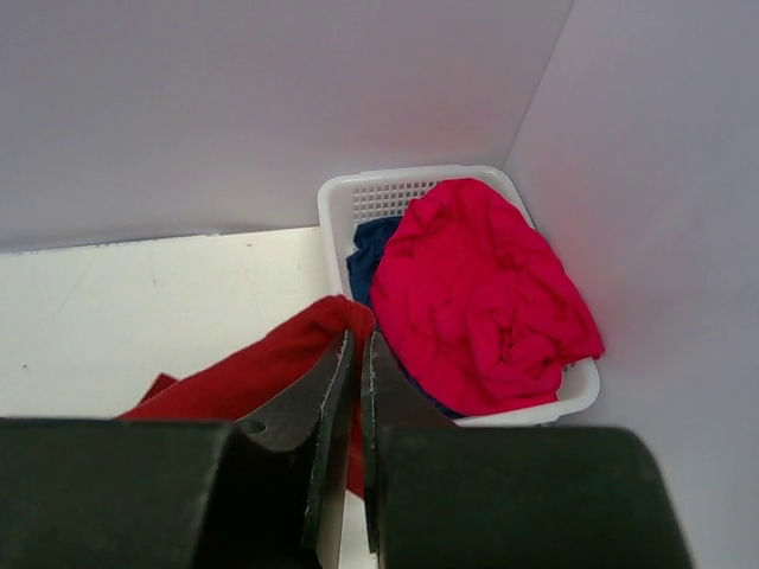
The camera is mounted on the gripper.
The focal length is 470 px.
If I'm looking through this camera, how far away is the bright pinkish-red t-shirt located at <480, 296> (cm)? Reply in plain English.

Roughly 55 centimeters.

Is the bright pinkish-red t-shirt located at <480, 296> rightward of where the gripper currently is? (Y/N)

Y

